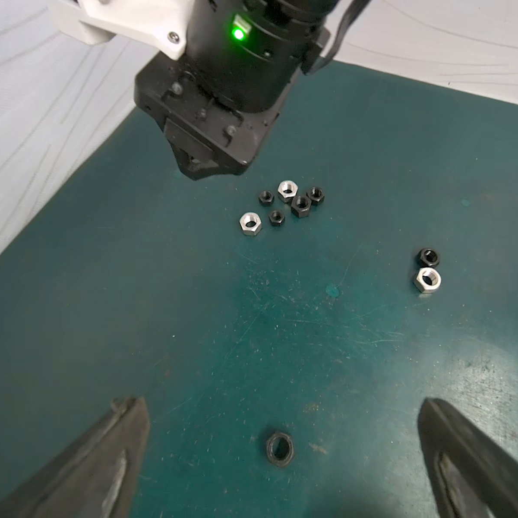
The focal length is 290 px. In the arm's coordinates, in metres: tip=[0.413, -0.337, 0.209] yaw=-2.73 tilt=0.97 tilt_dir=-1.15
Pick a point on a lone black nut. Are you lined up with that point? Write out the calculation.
Lone black nut: at (279, 448)
Where the gripper would land if it went straight down: (285, 419)
Gap right in the image ~ -0.006 m
Gap up in the image ~ -0.021 m
Image right, in the arm's axes = (cos(yaw), sin(yaw)) = (cos(-2.73), sin(-2.73)) = (-0.916, -0.400)
Image up, in the arm's axes = (-sin(yaw), cos(yaw)) = (0.400, -0.916)
Move = gap right * image right + gap up * image up = -0.006 * (-0.916, -0.400) + (-0.021) * (0.400, -0.916) = (-0.003, 0.022) m
Target = tip + move = (0.413, -0.337) + (-0.003, 0.022) = (0.410, -0.315) m
Distance to move = sqrt((-0.003)**2 + 0.022**2) = 0.022 m
Lined up (within 0.02 m)? 0.022 >= 0.02, so no
